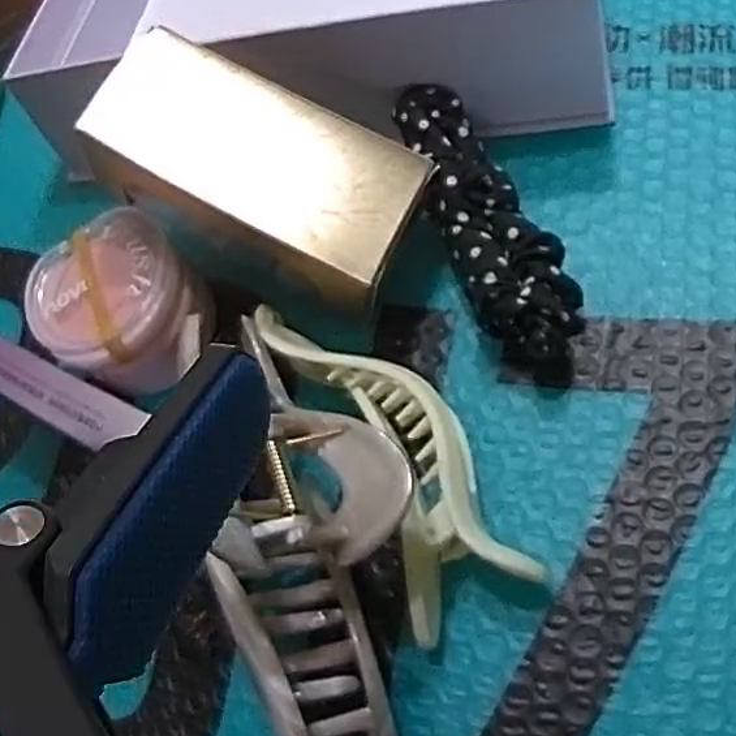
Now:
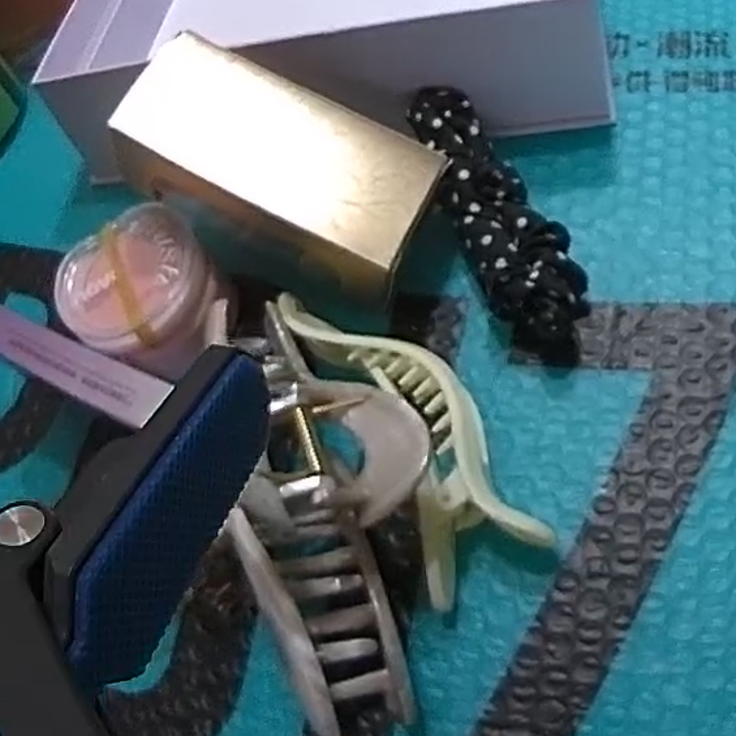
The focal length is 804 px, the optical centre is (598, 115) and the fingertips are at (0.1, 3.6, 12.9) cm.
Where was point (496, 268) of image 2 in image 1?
[485, 284]
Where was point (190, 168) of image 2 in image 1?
[161, 174]
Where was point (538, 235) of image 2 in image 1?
[530, 247]
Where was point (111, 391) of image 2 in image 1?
[78, 414]
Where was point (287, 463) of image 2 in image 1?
[261, 495]
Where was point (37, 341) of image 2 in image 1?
[4, 358]
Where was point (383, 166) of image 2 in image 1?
[366, 171]
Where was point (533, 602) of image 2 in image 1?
[523, 639]
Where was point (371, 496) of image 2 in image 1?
[350, 536]
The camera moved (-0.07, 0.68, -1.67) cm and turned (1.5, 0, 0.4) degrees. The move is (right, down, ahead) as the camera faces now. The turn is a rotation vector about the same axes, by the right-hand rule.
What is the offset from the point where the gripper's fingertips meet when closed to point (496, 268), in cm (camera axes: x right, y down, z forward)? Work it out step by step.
Match in image 1: (485, 284)
Lens distortion: small
With the camera's turn undone = (485, 284) rotated by (-1.5, 0, -0.4) degrees = (486, 307)
Shift in y = 307 - 268 = 39 px
Pixels from centre = 307 - 115 = 192 px
Depth = (focal length · move down - pixels from centre · move ahead) / shift = (804 · 0.68 - 192 · (-1.67)) / 39 = (546.72 - (-320.64)) / 39 = 867.36 / 39 = 22.2 cm
Right of the camera = (x - centre x) · depth / focal length = (496 - 598) · 22.2 / 804 = -2.8 cm
Down from the camera = (y - centre y) · depth / focal length = (268 - 115) · 22.2 / 804 = 4.2 cm
Offset = (right, down, depth) - fingertips = (-2.8, 4.2, 22.2) - (0.1, 3.6, 12.9) = (-2.9, 0.6, 9.3) cm
Is that point where the fingertips would close? no
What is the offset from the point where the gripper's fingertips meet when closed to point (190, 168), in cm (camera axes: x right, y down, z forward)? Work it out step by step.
Match in image 1: (161, 174)
Lens distortion: too large to triangulate
Estimated depth ≈ 21.4 cm
Right of the camera ≈ -12.0 cm
Down from the camera ≈ 1.5 cm
Offset = (right, down, depth) - fingertips = (-12.0, 1.5, 21.4) - (0.1, 3.6, 12.9) = (-12.1, -2.1, 8.5) cm
Is that point where the fingertips would close? no
